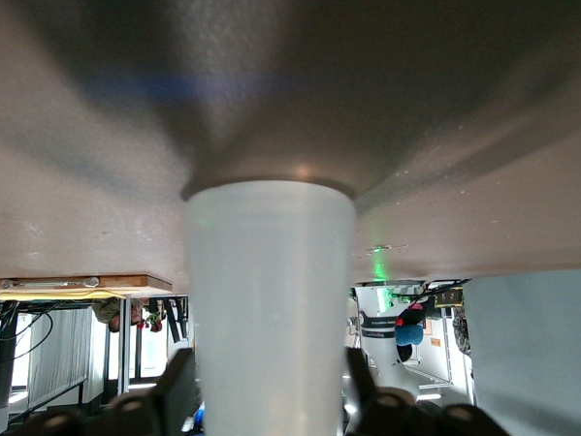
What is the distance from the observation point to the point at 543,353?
1519 millimetres

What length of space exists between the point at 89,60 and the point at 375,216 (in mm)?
155

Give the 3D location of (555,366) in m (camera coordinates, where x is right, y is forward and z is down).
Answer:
(1.055, 1.459, 0.594)

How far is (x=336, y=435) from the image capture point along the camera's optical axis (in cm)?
13.8

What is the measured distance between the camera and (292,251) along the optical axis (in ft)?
0.42

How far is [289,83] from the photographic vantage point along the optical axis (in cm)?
7.5

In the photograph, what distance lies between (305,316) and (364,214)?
0.08 metres

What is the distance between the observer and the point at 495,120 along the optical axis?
0.300 feet

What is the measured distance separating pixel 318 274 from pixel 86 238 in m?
0.16

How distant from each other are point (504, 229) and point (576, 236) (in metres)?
0.10

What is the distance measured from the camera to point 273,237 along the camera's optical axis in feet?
0.42

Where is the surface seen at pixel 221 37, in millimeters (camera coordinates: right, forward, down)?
(-11, 61, -29)

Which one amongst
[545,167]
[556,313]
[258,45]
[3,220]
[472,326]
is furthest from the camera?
[472,326]

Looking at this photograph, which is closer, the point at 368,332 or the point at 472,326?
the point at 368,332

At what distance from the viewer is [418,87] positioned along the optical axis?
77 mm

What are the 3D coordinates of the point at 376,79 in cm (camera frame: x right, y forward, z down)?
(1.7, 7.5, -2.7)

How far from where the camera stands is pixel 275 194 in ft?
0.42

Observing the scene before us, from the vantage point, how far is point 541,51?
68mm

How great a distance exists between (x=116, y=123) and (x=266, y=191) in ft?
0.18

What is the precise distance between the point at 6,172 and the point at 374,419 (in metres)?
0.13

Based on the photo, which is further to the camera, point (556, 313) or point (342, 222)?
point (556, 313)

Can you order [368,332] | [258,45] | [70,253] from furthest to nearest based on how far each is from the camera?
[368,332], [70,253], [258,45]
